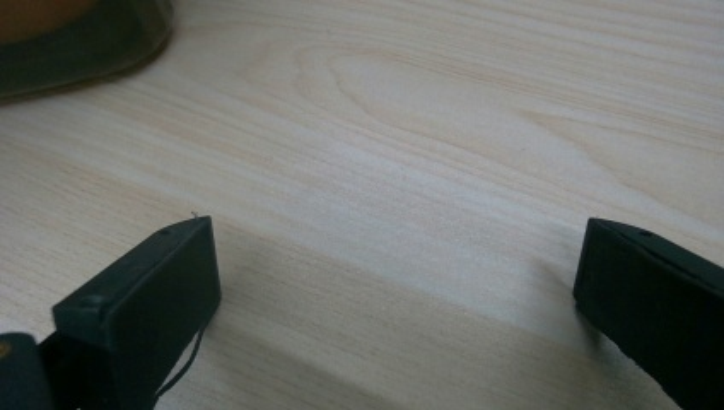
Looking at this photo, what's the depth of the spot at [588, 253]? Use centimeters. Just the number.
7.9
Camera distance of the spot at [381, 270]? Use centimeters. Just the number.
10.1
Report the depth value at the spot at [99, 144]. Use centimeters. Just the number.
12.1
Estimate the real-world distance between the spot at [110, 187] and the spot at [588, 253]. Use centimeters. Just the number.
13.2
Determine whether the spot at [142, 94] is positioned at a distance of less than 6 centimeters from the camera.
No
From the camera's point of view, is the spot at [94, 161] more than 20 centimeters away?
No
